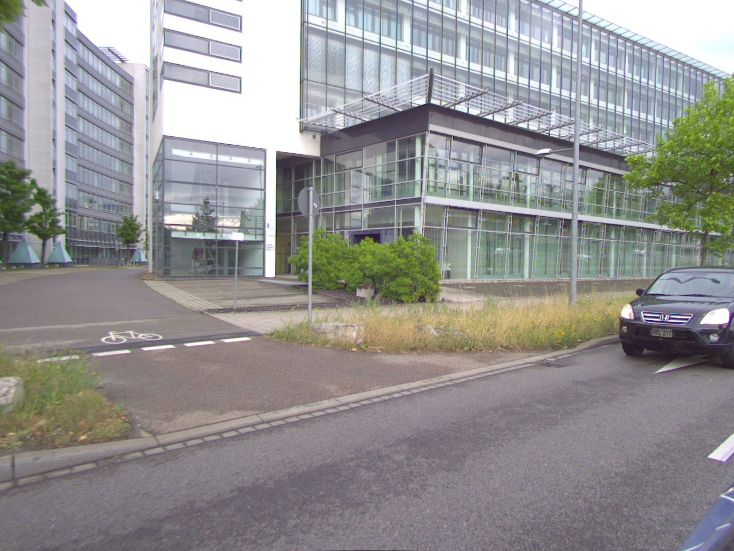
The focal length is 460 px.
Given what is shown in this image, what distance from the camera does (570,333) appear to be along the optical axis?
9.64 meters

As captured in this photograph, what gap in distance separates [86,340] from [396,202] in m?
18.7

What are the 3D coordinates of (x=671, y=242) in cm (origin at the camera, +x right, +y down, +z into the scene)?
(2592, -272, 3863)

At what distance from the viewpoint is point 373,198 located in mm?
27335

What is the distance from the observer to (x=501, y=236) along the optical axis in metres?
28.6

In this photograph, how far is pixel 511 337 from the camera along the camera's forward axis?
900cm

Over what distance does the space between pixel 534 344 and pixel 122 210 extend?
84696mm

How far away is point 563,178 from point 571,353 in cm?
2406

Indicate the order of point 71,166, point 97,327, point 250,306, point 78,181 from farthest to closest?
point 78,181 > point 71,166 > point 250,306 > point 97,327

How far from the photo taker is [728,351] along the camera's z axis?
7.25 m

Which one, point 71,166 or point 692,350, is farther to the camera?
point 71,166

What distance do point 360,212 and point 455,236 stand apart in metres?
6.33

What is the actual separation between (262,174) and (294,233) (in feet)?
16.8

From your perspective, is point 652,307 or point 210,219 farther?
point 210,219

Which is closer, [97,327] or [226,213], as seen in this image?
[97,327]

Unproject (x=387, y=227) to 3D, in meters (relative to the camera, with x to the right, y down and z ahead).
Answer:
(1.13, -2.54, 25.36)

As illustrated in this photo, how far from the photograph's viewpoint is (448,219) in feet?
79.6

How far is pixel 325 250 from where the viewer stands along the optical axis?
19.5 m

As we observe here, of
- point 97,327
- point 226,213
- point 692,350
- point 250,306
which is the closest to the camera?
point 692,350

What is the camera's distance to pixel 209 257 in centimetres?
2857

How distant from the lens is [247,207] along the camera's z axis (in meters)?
27.2

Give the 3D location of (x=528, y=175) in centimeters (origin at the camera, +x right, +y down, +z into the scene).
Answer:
(1033, -617, 2897)

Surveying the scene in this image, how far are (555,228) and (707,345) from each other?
2562 centimetres
